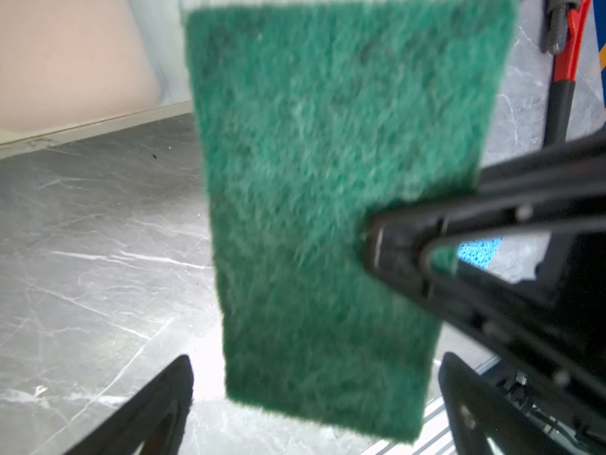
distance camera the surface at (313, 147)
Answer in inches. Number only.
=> 2.5
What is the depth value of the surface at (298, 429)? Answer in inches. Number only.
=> 9.6
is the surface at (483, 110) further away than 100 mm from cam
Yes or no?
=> No.
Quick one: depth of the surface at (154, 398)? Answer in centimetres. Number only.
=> 7.5
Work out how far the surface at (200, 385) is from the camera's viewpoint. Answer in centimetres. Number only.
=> 21.8
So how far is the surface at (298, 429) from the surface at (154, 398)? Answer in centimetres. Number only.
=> 22.0
